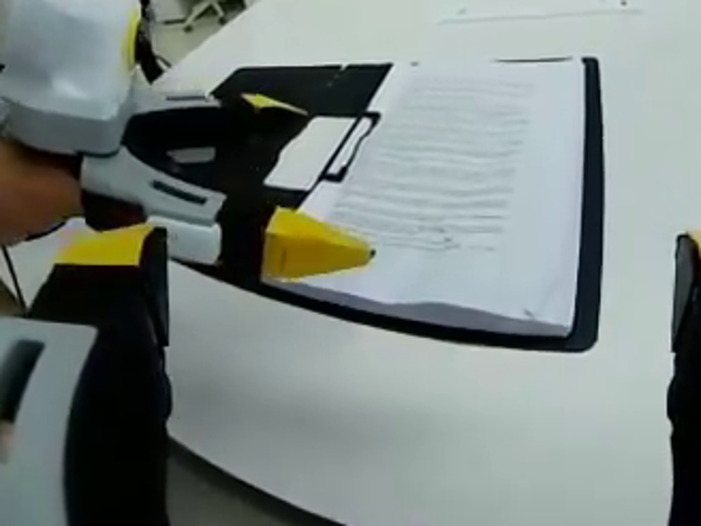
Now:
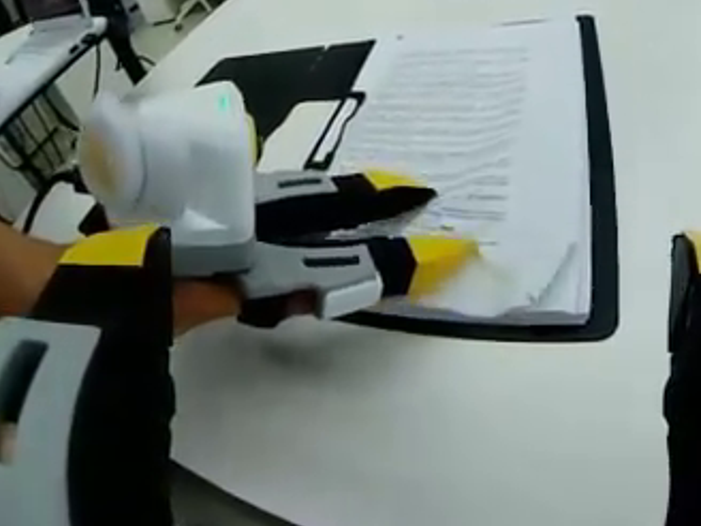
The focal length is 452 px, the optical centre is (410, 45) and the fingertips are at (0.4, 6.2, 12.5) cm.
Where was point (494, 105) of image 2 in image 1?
[499, 135]
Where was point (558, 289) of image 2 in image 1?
[549, 304]
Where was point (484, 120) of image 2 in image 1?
[488, 148]
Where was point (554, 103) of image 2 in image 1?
[555, 137]
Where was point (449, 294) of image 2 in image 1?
[449, 301]
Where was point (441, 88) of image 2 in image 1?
[451, 115]
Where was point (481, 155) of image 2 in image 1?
[484, 179]
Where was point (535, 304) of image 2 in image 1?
[528, 316]
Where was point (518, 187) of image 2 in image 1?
[516, 210]
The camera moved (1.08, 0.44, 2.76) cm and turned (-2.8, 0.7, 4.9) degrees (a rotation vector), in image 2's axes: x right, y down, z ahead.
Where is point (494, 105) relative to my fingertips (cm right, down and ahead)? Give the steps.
In image 1: (499, 135)
Lens distortion: small
Corrected for the turn = (499, 135) rotated by (2.8, -0.7, -4.9) degrees = (499, 104)
Disparity in x = 499 − 494 = 5 px, too small to triangulate
Depth ≈ 34.1 cm
Right of the camera ≈ 6.4 cm
Down from the camera ≈ 4.7 cm
Offset = (right, down, depth) − fingertips = (6.4, 4.7, 34.1) − (0.4, 6.2, 12.5) = (6.0, -1.5, 21.6) cm
Would the fingertips close on that exact spot? no
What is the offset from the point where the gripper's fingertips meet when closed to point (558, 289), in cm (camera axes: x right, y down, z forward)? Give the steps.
In image 1: (549, 304)
Lens distortion: too large to triangulate
Depth ≈ 19.7 cm
Right of the camera ≈ 7.5 cm
Down from the camera ≈ 12.4 cm
Offset = (right, down, depth) − fingertips = (7.5, 12.4, 19.7) − (0.4, 6.2, 12.5) = (7.1, 6.2, 7.2) cm
Would the fingertips close on that exact spot? no
